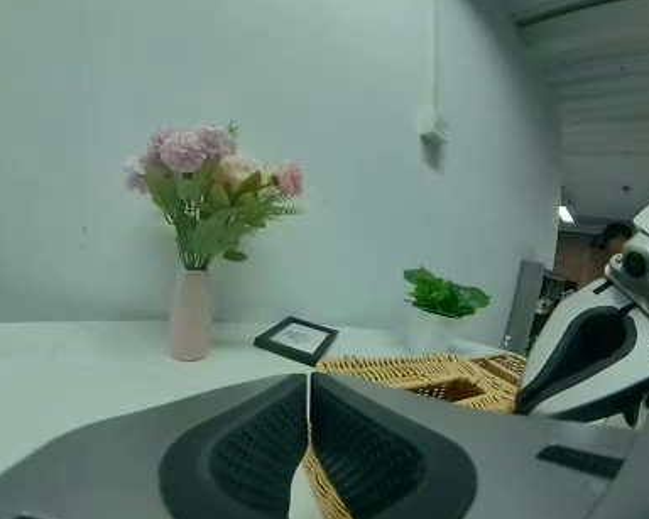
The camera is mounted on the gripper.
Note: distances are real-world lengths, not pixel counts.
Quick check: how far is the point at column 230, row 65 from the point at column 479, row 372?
0.647 metres
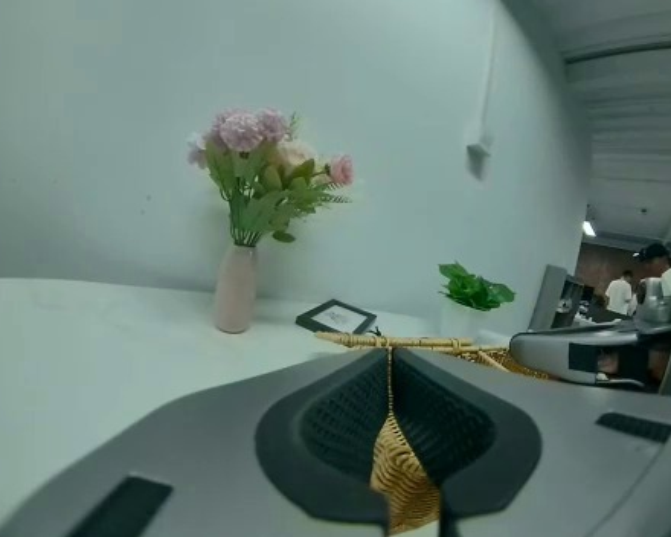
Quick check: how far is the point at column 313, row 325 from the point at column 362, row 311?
0.157 metres
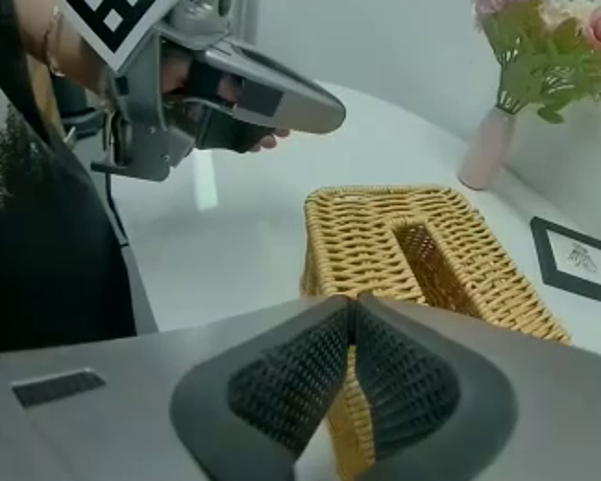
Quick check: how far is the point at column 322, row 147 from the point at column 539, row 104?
0.325 metres
